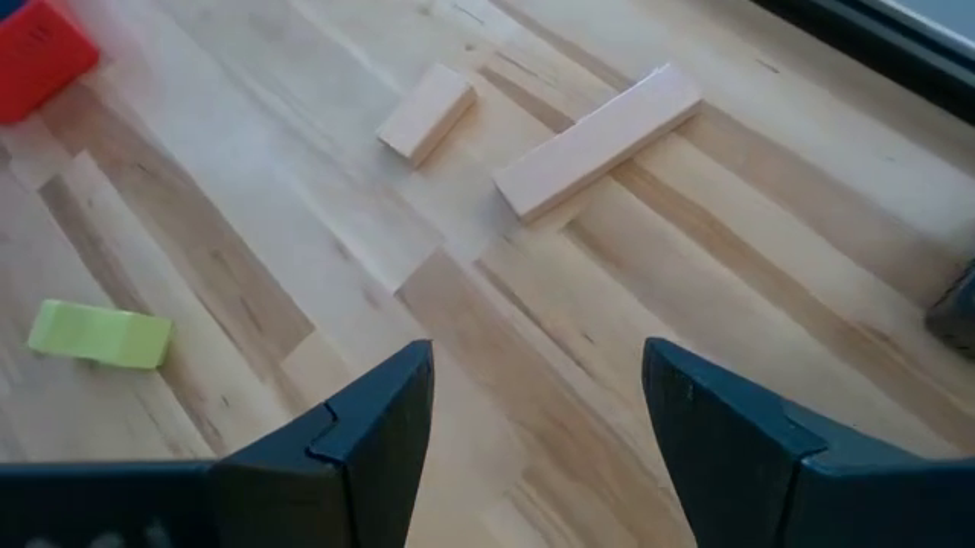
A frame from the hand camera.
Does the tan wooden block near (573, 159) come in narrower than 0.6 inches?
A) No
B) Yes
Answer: A) No
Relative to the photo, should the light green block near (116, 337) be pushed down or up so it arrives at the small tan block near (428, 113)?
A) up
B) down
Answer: A) up
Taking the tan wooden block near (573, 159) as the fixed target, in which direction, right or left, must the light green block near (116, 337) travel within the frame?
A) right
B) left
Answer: A) right
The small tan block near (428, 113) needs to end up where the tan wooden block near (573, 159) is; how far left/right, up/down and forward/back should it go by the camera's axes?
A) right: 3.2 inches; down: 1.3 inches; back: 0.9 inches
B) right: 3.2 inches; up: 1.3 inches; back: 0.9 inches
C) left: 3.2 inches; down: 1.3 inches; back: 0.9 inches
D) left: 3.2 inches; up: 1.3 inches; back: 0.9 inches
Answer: A) right: 3.2 inches; down: 1.3 inches; back: 0.9 inches
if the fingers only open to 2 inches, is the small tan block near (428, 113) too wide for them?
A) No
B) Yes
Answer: A) No
